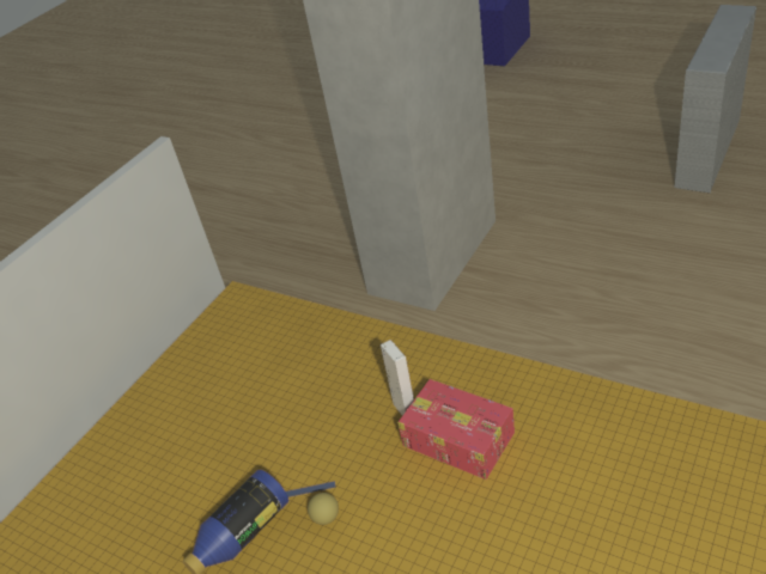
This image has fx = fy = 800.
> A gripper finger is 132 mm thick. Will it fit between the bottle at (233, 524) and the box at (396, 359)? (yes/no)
yes
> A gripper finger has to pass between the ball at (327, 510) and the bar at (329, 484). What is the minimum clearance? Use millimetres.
29
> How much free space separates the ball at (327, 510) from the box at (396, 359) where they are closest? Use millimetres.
174
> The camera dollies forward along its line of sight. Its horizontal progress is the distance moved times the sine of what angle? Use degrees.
50
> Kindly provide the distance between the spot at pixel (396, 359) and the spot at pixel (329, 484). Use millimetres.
205
